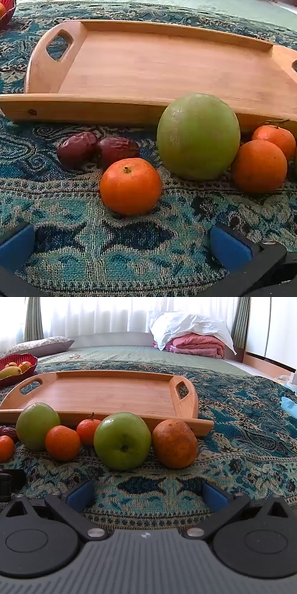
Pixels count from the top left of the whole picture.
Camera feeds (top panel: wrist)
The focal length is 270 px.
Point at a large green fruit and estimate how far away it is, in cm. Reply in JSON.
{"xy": [197, 136], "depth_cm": 15.6}
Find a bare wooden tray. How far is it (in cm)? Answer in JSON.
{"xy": [161, 61], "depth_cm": 30.8}
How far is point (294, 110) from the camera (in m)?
0.249
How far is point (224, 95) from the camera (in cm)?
25.8
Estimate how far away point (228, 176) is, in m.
0.183
